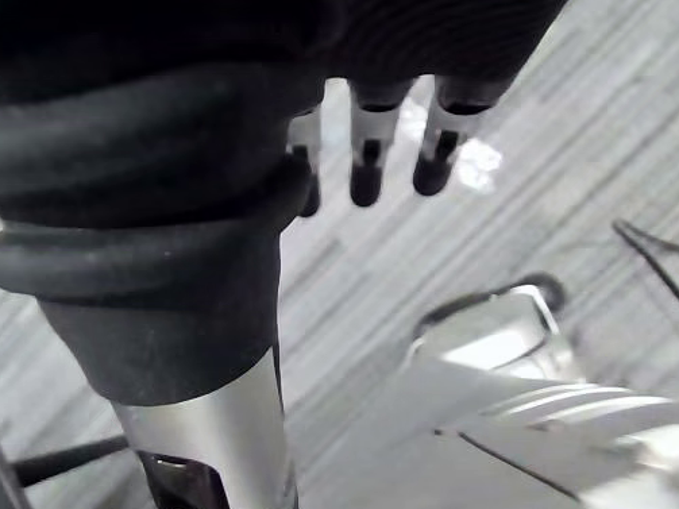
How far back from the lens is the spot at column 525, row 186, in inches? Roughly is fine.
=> About 22 inches.
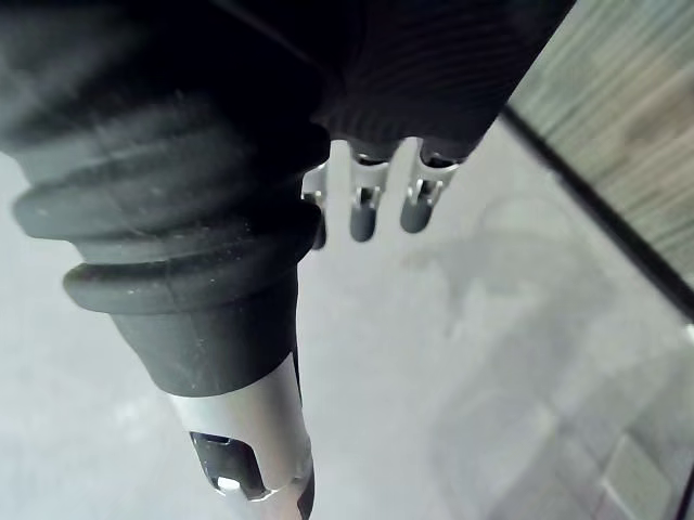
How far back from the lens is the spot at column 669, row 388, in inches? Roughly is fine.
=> About 18 inches.
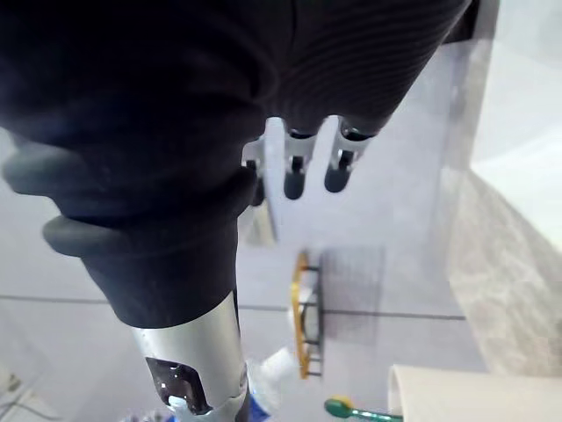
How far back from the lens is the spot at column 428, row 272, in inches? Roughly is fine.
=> About 21 inches.
